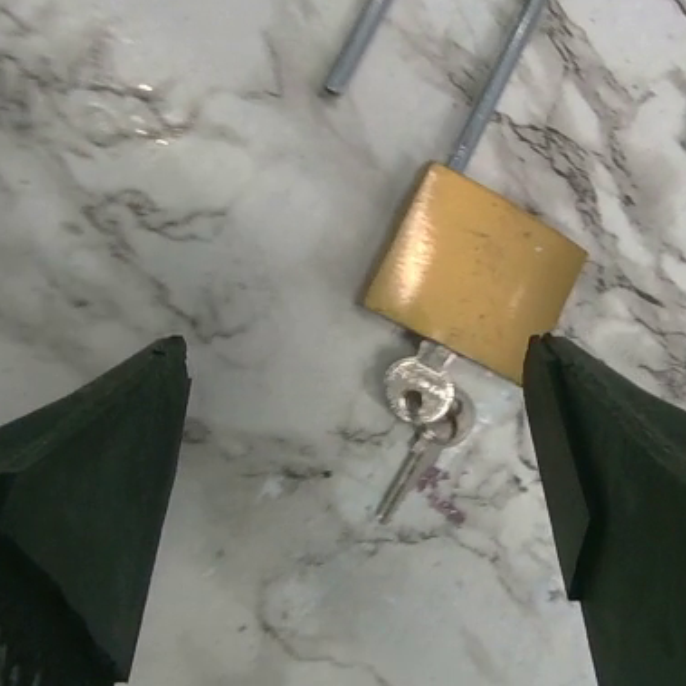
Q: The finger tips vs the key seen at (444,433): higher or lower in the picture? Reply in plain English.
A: In the picture, the finger tips appear higher than the key seen at (444,433).
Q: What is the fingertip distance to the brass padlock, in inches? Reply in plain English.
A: Straight-line range from the fingertips to the brass padlock: 2.3 inches.
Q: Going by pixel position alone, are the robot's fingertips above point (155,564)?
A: Yes.
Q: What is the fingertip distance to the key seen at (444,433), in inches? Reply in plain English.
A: Straight-line range from the fingertips to the key seen at (444,433): 3.0 inches.
